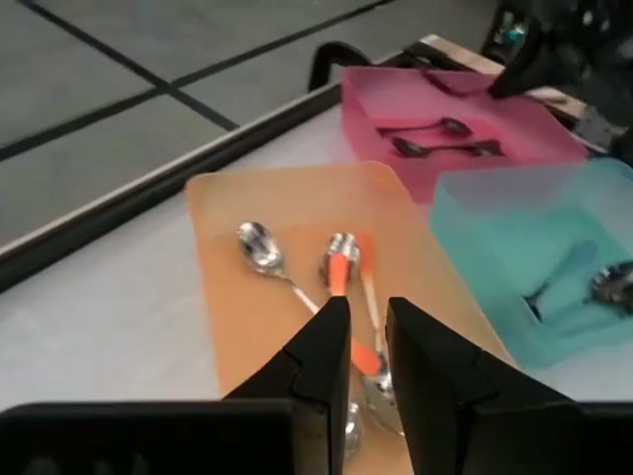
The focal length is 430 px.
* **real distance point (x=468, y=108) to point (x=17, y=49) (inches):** 90.2
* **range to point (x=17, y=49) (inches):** 80.7
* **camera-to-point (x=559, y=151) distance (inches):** 19.9
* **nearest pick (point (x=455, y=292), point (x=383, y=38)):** point (x=455, y=292)
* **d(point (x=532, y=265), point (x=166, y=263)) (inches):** 13.9
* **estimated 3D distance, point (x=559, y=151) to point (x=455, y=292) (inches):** 11.9
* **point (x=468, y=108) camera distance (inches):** 23.7
